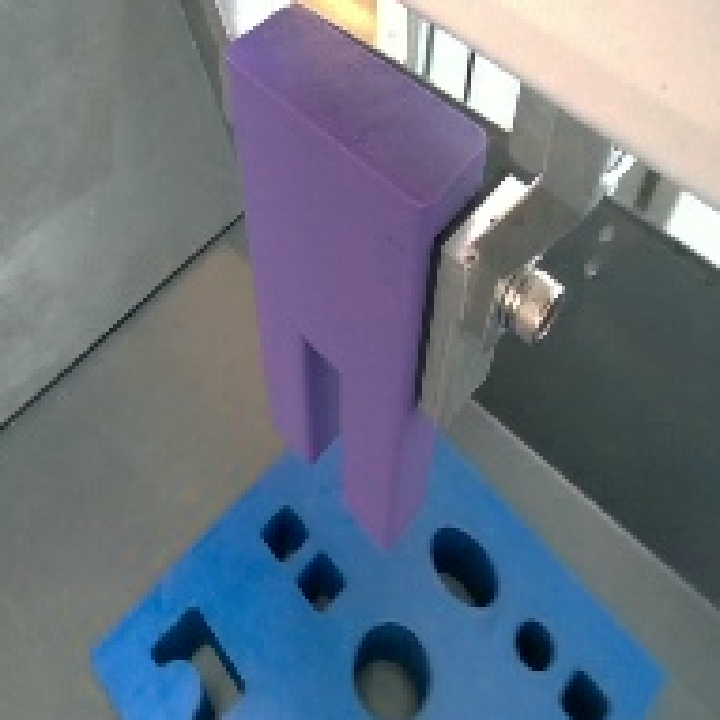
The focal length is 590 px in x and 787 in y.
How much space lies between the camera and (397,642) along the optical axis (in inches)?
13.52

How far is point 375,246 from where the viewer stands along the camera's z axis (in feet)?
0.384

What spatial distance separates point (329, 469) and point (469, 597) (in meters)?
0.114

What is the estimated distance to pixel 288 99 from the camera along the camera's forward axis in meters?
0.114

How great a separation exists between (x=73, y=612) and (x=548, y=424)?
346 millimetres

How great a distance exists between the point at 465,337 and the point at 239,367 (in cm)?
37.8

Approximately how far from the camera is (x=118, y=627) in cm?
32.2

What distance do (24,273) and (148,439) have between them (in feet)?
0.463

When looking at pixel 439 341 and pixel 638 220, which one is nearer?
pixel 439 341

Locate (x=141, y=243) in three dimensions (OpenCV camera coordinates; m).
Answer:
(-0.189, -0.076, 0.505)

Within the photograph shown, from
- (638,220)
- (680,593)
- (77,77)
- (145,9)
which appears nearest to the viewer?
(638,220)

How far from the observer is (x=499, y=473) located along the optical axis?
0.440 m

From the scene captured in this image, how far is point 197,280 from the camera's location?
522mm

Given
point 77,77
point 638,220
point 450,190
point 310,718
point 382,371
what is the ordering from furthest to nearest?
point 77,77, point 638,220, point 310,718, point 382,371, point 450,190

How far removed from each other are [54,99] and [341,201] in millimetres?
452

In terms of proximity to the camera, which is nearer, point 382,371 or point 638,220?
point 382,371

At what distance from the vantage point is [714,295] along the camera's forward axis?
0.340 metres

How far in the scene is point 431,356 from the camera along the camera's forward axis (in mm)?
127

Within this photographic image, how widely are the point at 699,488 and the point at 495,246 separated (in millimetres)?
342

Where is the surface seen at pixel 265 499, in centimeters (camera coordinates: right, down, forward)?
(-5.9, 6.6, 36.5)

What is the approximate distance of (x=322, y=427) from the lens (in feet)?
0.597

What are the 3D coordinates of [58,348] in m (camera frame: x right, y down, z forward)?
(-0.242, -0.007, 0.461)

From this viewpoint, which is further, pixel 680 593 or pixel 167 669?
pixel 680 593
